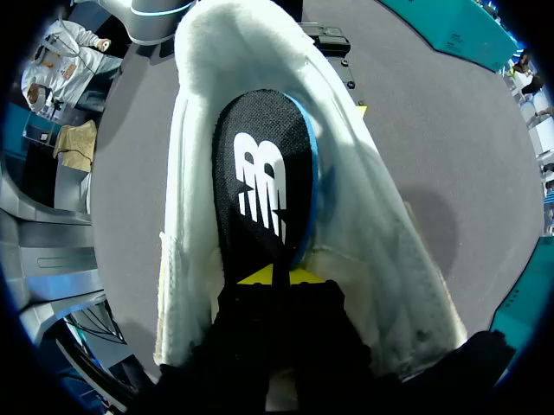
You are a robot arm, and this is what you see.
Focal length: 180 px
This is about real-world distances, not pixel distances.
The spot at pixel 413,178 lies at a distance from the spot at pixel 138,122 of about 32 cm.
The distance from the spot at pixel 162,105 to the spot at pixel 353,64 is 23 cm.
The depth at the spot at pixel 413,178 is 13 cm.
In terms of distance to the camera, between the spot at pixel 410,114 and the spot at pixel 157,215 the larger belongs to the spot at pixel 157,215.
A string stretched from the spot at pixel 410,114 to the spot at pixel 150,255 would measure 30 cm.
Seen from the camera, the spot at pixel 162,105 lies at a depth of 18 cm.
